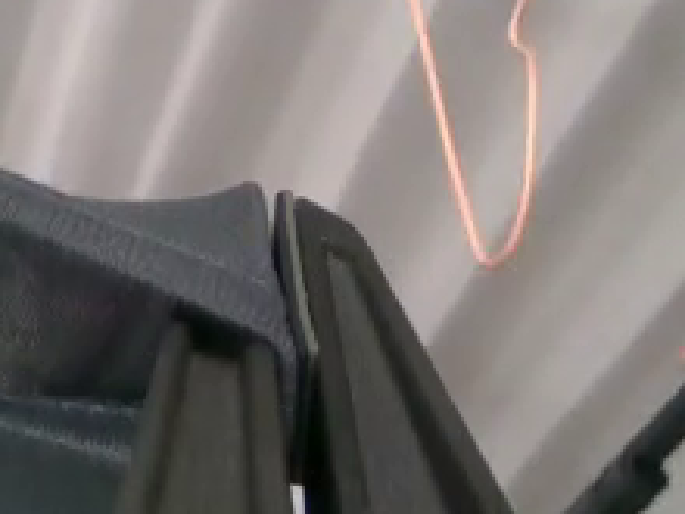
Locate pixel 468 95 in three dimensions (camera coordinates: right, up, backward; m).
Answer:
(0.138, 0.186, -1.193)

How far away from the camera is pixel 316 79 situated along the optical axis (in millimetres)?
1267

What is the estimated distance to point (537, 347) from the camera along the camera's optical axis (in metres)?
1.252

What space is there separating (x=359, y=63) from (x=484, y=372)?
1.361ft

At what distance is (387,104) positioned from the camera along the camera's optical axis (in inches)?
48.18

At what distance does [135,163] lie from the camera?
142.3 centimetres

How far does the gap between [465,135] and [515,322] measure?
9.30 inches

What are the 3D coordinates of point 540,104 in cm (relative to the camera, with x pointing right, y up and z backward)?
(21.0, 16.7, -115.2)

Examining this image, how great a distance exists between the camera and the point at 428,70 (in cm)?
117.2

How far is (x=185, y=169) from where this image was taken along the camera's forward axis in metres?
1.363

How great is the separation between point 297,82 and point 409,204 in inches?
8.15

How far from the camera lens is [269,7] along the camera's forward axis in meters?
1.236

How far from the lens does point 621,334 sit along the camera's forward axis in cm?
120.4

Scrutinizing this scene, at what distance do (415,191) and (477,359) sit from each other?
0.745ft

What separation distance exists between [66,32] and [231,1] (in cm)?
28.3

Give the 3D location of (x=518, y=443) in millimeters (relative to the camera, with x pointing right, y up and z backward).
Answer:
(214, -235, -1318)

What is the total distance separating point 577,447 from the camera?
1.305m
